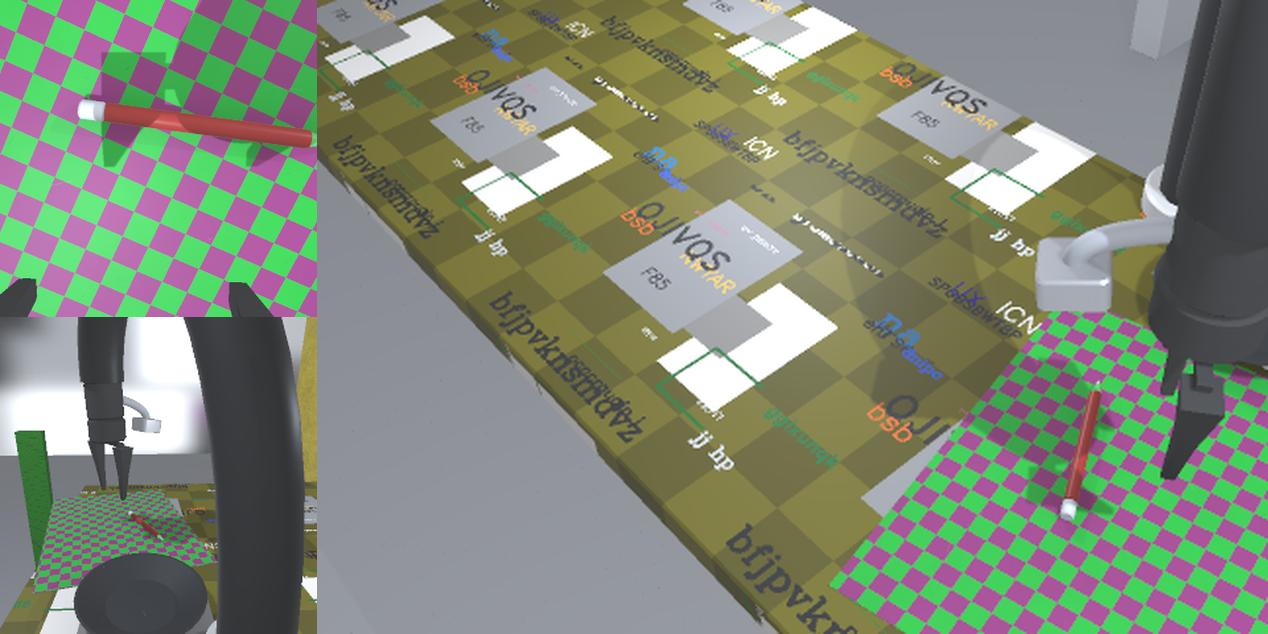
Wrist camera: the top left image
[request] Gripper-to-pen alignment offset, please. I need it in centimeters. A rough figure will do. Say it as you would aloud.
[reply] three centimetres to the right, four centimetres up
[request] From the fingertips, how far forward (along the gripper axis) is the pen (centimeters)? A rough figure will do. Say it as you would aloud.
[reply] six centimetres
